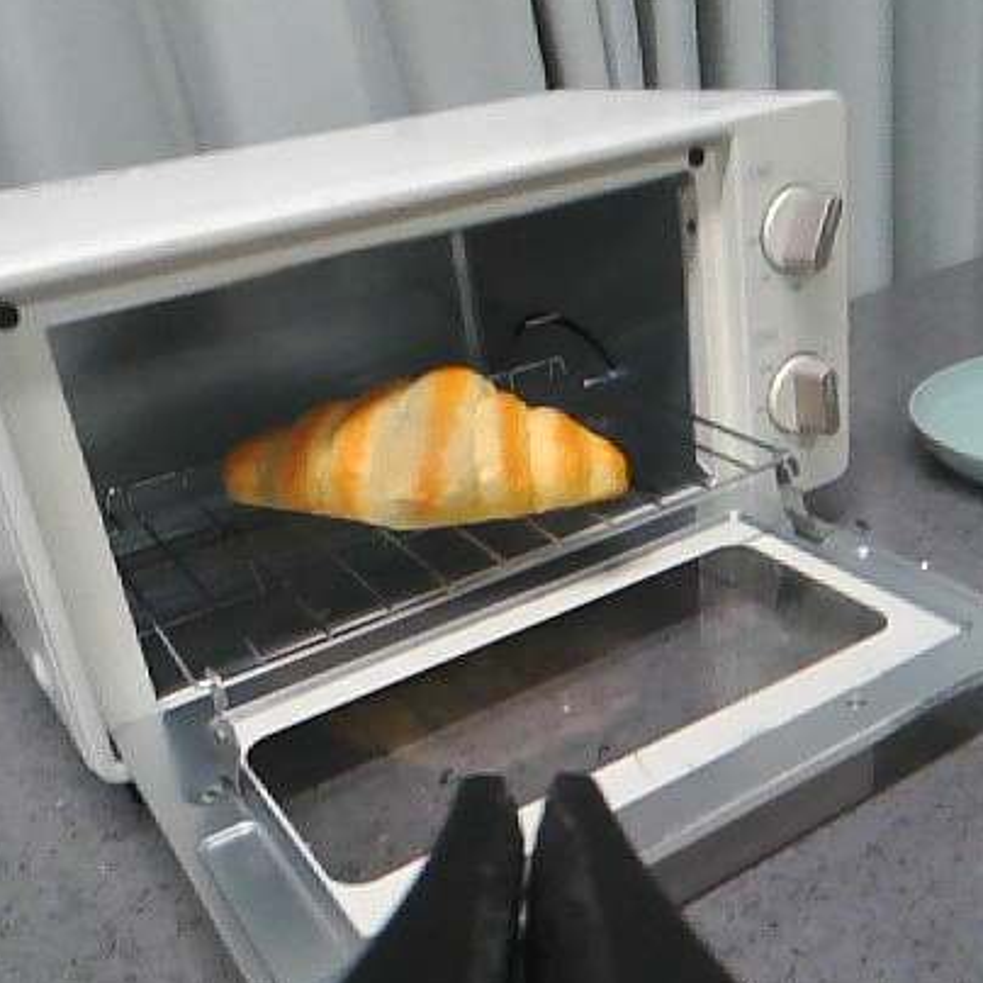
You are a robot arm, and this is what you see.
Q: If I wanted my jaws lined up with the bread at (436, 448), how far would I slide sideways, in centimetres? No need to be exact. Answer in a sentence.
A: In the left-right direction, the bread at (436, 448) is displaced from the claw by 3 centimetres left.
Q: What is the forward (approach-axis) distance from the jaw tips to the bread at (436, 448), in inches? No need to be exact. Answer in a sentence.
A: To be level with the bread at (436, 448), the gripper must still advance 12 inches.
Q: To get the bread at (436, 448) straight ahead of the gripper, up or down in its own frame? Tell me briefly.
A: You'd move down.
